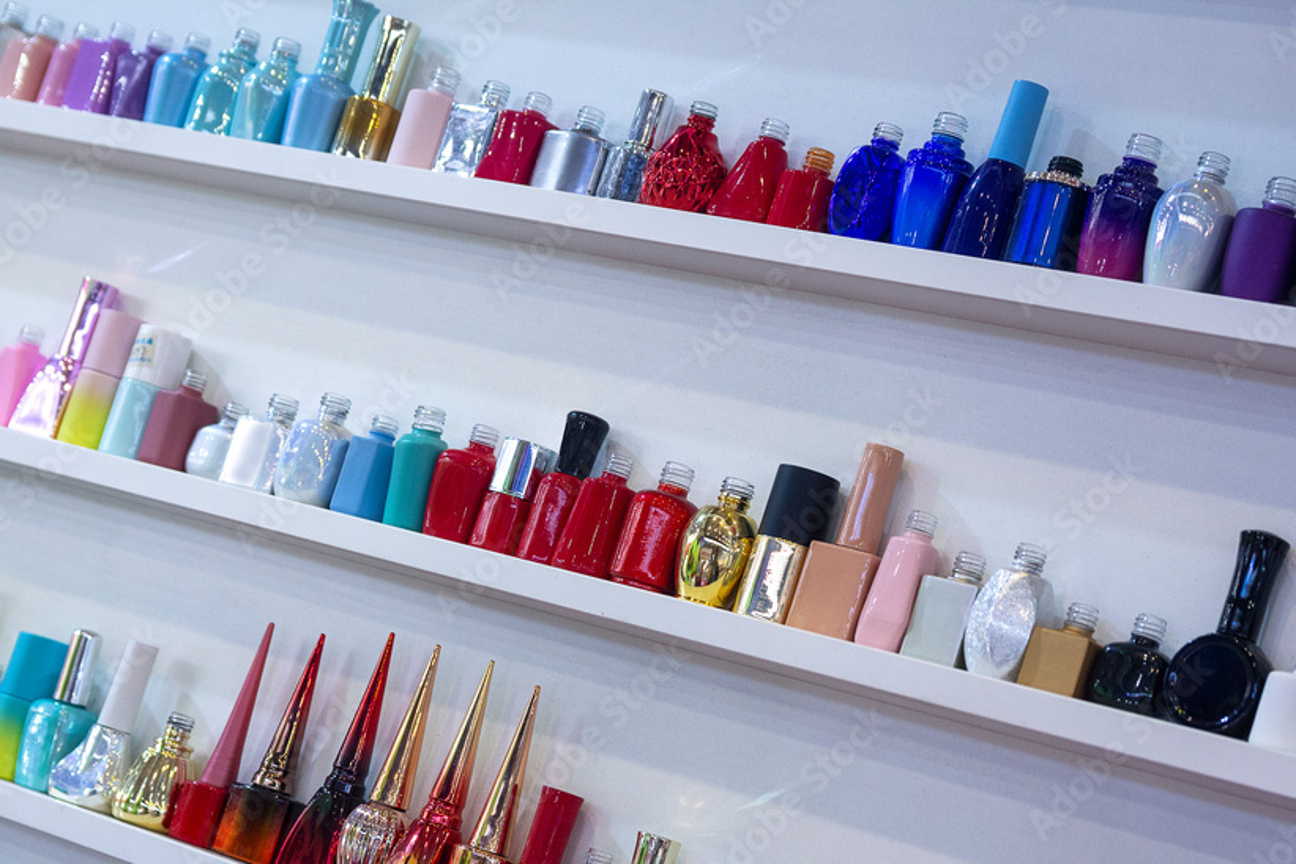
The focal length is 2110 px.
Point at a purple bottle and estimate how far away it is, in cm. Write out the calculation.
Location: (1121, 213)
Opposite edges: (1102, 276), (1147, 136)
Size in the image = √((1147 − 1102)² + (276 − 136)²) = 147 px
True size ≈ 6.7 cm
Depth = focal length × true size ÷ size in the image = 2110 × 6.7 ÷ 147 = 96.2 cm
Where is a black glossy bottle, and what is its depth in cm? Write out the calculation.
Location: (1230, 650)
Opposite edges: (1199, 727), (1273, 533)
Size in the image = √((1273 − 1199)² + (727 − 533)²) = 208 px
True size ≈ 9.1 cm
Depth = focal length × true size ÷ size in the image = 2110 × 9.1 ÷ 208 = 92.3 cm
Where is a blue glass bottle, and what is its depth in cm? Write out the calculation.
Location: (998, 178)
Opposite edges: (968, 254), (1036, 84)
Size in the image = √((1036 − 968)² + (254 − 84)²) = 183 px
True size ≈ 8.5 cm
Depth = focal length × true size ÷ size in the image = 2110 × 8.5 ÷ 183 = 98.0 cm
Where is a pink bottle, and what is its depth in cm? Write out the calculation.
Location: (897, 584)
Opposite edges: (872, 645), (927, 513)
Size in the image = √((927 − 872)² + (645 − 513)²) = 143 px
True size ≈ 6.6 cm
Depth = focal length × true size ÷ size in the image = 2110 × 6.6 ÷ 143 = 97.4 cm
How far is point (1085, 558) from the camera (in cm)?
98.8
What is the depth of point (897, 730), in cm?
100.2
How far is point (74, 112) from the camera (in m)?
1.104
